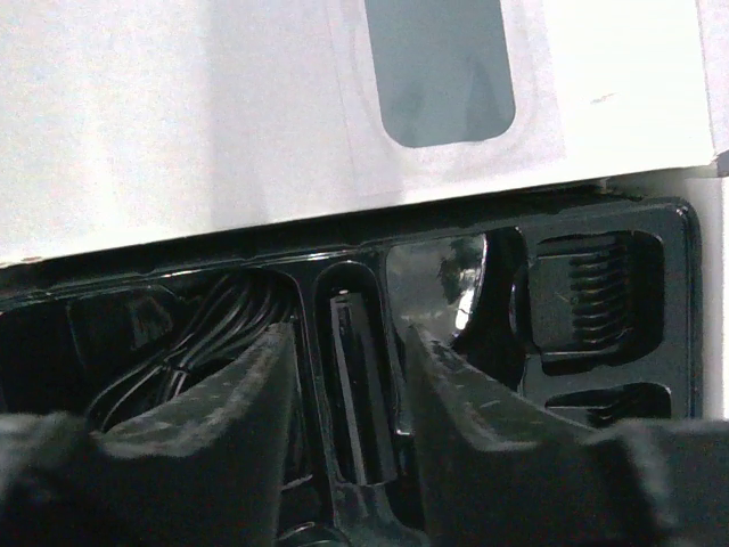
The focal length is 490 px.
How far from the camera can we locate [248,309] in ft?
0.59

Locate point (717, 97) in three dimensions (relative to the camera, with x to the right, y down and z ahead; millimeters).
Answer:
(120, -60, 169)

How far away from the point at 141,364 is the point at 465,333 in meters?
0.13

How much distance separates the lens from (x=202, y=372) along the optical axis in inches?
7.48

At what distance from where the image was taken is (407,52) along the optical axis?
15.6 centimetres

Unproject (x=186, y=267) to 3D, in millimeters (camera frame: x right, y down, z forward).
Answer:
(-57, -2, 154)

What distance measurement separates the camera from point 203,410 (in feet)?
0.26

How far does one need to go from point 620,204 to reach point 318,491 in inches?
6.05

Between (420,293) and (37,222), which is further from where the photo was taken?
(420,293)

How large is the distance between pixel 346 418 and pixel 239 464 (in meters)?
0.11

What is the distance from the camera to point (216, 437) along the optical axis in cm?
6.3

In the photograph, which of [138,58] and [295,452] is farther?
[295,452]

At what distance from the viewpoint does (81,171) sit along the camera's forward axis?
0.463 feet

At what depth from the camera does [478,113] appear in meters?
0.16

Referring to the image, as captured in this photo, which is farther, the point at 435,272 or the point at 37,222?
the point at 435,272

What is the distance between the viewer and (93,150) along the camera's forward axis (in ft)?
0.46

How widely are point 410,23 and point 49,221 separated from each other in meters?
0.13

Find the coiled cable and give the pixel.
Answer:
(206,325)
